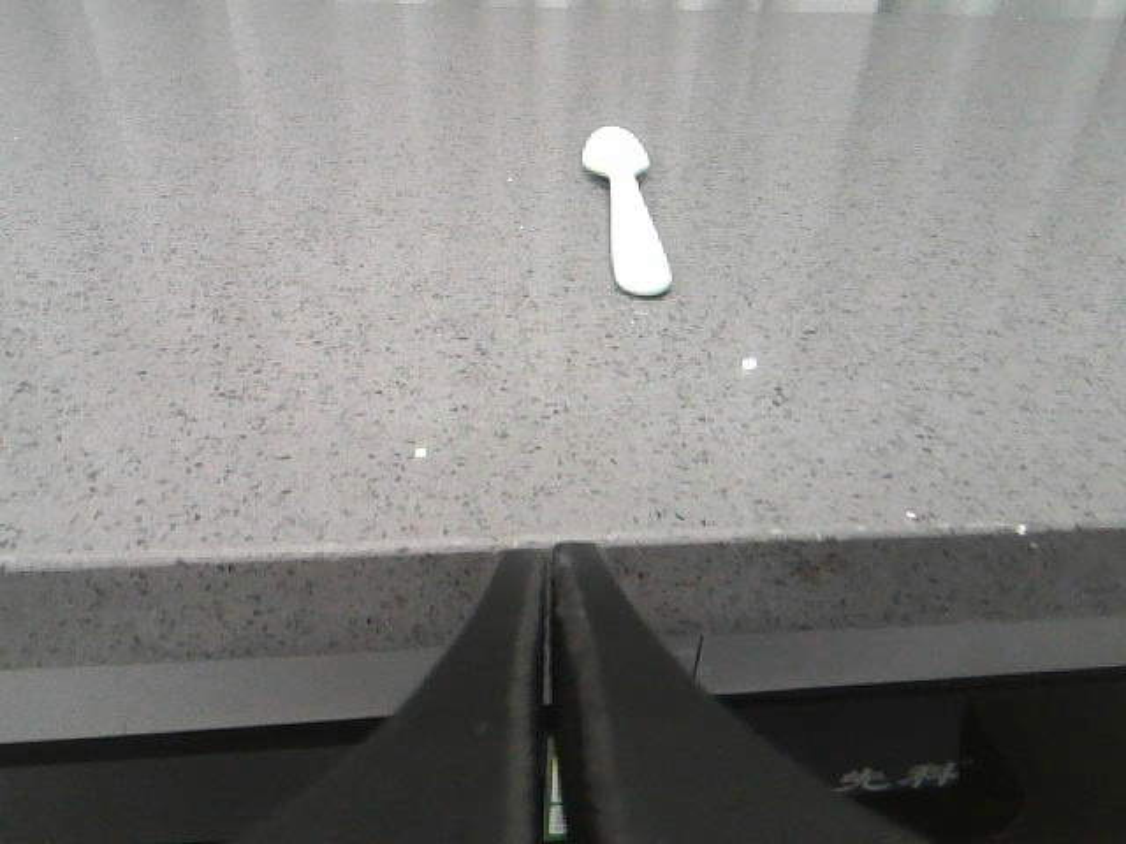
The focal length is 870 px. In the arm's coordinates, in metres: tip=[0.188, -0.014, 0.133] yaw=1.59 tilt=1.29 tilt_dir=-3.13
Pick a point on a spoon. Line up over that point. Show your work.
Spoon: at (616, 157)
Going straight down, the gripper lands at: (526, 838)
Gap right in the picture ~ 0.044 m
Gap up in the picture ~ 0.329 m
Picture right, in the arm's axes = (cos(yaw), sin(yaw)) = (cos(1.59), sin(1.59)) = (-0.019, 1.000)
Picture up, in the arm's axes = (-sin(yaw), cos(yaw)) = (-1.000, -0.019)
Move = gap right * picture right + gap up * picture up = 0.044 * (-0.019, 1.000) + 0.329 * (-1.000, -0.019) = (-0.330, 0.038) m
Target = tip + move = (0.188, -0.014) + (-0.330, 0.038) = (-0.142, 0.024) m
Distance to move = sqrt((-0.330)**2 + 0.038**2) = 0.332 m
Lined up to begin with (within 0.02 m)? 0.332 >= 0.02, so no
